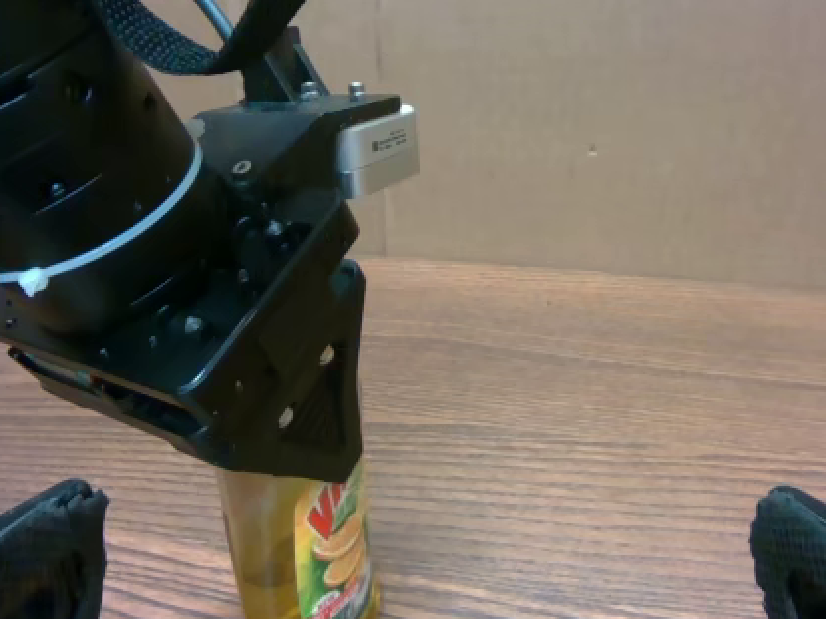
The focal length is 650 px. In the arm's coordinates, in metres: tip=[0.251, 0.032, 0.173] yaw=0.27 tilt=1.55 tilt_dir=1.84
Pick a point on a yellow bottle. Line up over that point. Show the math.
Yellow bottle: pixel (307, 584)
Where the gripper would land: below the image
Gap right in the image ~ -0.049 m
Gap up in the image ~ 0.089 m
Image right, in the arm's axes = (cos(yaw), sin(yaw)) = (cos(0.27), sin(0.27)) = (0.964, 0.267)
Image up, in the arm's axes = (-sin(yaw), cos(yaw)) = (-0.267, 0.964)
Move = gap right * image right + gap up * image up = -0.049 * (0.964, 0.267) + 0.089 * (-0.267, 0.964) = (-0.071, 0.073) m
Goal = tip + move = (0.251, 0.032) + (-0.071, 0.073) = (0.180, 0.105) m
Length of the move = sqrt((-0.071)**2 + 0.073**2) = 0.102 m
Already lined up (within 0.02 m)? 0.102 >= 0.02, so no
